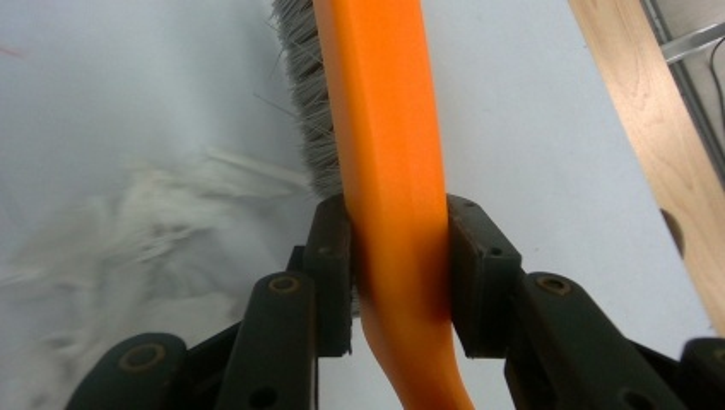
| additional distance the spot at (28, 86) beyond the spot at (561, 284) | 66 mm. |
| the spot at (635, 40) depth (from camera) | 274 mm. |
| the spot at (82, 369) range from camera | 133 mm. |
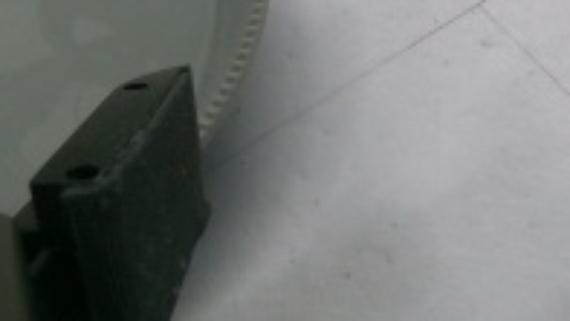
| the spot at (267, 99) depth (from camera) | 165 mm. |
| the spot at (105, 15) range from camera | 182 mm. |
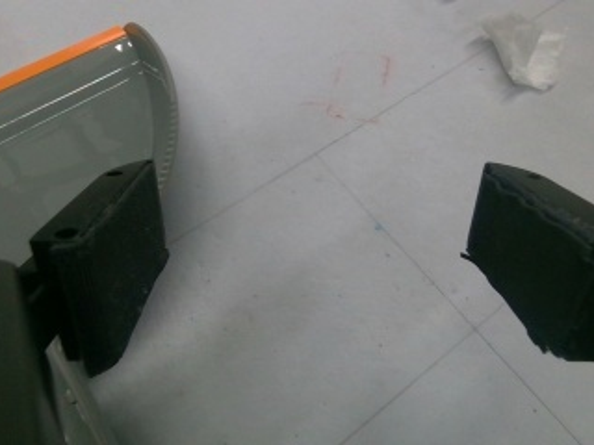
| the spot at (570, 279) depth (from camera) | 72 mm. |
| the spot at (581, 395) range from camera | 132 mm. |
